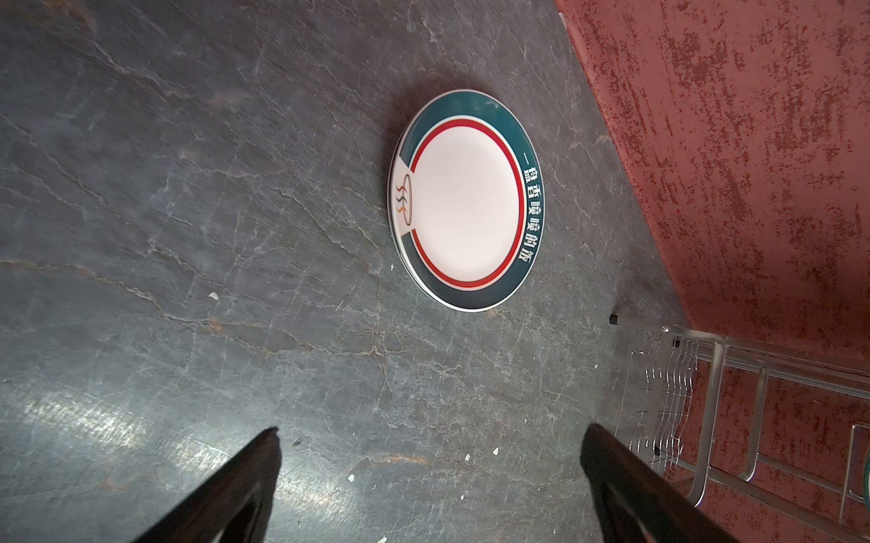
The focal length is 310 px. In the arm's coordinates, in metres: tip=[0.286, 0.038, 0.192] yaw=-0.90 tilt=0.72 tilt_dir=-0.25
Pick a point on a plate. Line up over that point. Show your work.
Plate: at (466, 187)
Spot straight below the gripper: (301, 326)
Error right in the picture ≈ 0.164 m
Error up in the picture ≈ 0.118 m
Picture right, in the arm's axes = (cos(yaw), sin(yaw)) = (cos(-0.90), sin(-0.90)) = (0.622, -0.783)
Picture up, in the arm's axes = (-sin(yaw), cos(yaw)) = (0.783, 0.622)
Move = error right · picture right + error up · picture up = 0.164 · (0.622, -0.783) + 0.118 · (0.783, 0.622) = (0.194, -0.055) m
Target = tip + move = (0.286, 0.038) + (0.194, -0.055) = (0.480, -0.017) m
Distance to move = √(0.194² + (-0.055)²) = 0.202 m
Lined up to begin with (within 0.02 m)? 0.202 ≥ 0.02, so no
